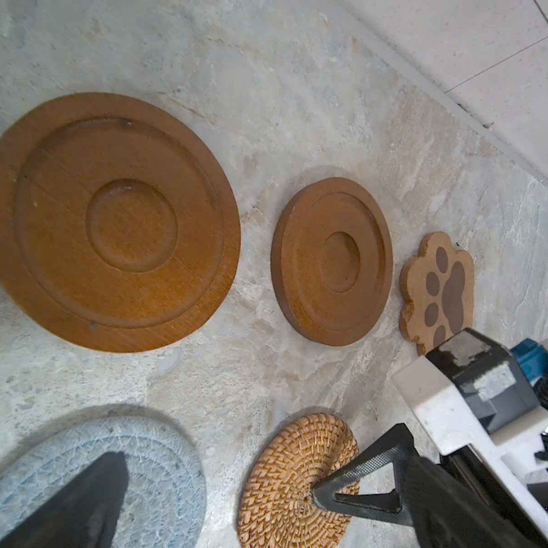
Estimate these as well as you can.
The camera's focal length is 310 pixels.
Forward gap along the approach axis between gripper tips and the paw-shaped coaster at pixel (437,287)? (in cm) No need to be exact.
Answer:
The along-axis distance from the fingertips to the paw-shaped coaster works out to 20 centimetres.
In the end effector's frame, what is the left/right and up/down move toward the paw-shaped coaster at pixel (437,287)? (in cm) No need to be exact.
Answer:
The sideways and vertical offset from the gripper's axis to the paw-shaped coaster at pixel (437,287) is 16 centimetres right and 4 centimetres down.
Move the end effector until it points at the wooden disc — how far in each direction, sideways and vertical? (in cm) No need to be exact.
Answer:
Depth aside, aligning with the wooden disc needs a move of 7 centimetres left and 5 centimetres up.
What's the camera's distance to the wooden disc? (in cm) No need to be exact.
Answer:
From the viewpoint of this photo, the wooden disc is 14 centimetres away.
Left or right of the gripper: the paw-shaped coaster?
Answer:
To line up with the paw-shaped coaster, the gripper must shift right.
